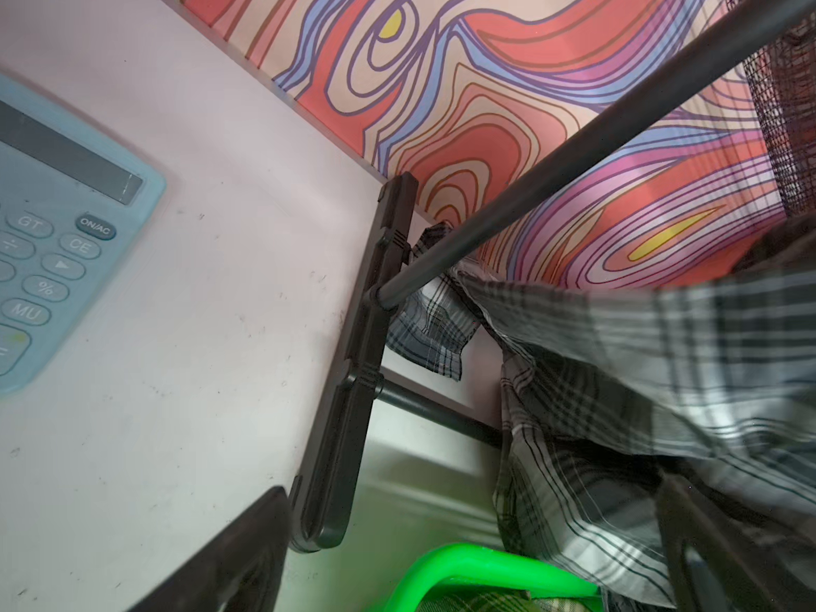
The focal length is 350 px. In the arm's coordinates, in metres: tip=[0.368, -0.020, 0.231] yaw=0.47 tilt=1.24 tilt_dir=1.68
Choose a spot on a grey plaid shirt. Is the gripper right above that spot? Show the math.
Grey plaid shirt: at (717, 384)
Going straight down, the gripper lands at: (207, 543)
Gap right in the image ≈ 0.123 m
Gap up in the image ≈ 0.056 m
Image right, in the arm's axes = (cos(yaw), sin(yaw)) = (cos(0.47), sin(0.47)) = (0.892, 0.453)
Image up, in the arm's axes = (-sin(yaw), cos(yaw)) = (-0.453, 0.892)
Move = gap right × image right + gap up × image up = 0.123 × (0.892, 0.453) + 0.056 × (-0.453, 0.892) = (0.084, 0.106) m
New position = tip + move = (0.368, -0.020) + (0.084, 0.106) = (0.452, 0.086) m
Distance to move = √(0.084² + 0.106²) = 0.135 m
Lined up (within 0.02 m)? 0.135 ≥ 0.02, so no
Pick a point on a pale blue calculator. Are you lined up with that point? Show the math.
Pale blue calculator: at (59, 197)
Going straight down, the gripper lands at: (207, 543)
Gap right in the image ≈ -0.144 m
Gap up in the image ≈ 0.154 m
Image right, in the arm's axes = (cos(yaw), sin(yaw)) = (cos(0.47), sin(0.47)) = (0.892, 0.453)
Image up, in the arm's axes = (-sin(yaw), cos(yaw)) = (-0.453, 0.892)
Move = gap right × image right + gap up × image up = -0.144 × (0.892, 0.453) + 0.154 × (-0.453, 0.892) = (-0.198, 0.072) m
New position = tip + move = (0.368, -0.020) + (-0.198, 0.072) = (0.170, 0.052) m
Distance to move = √((-0.198)² + 0.072²) = 0.211 m
Lined up (within 0.02 m)? 0.211 ≥ 0.02, so no
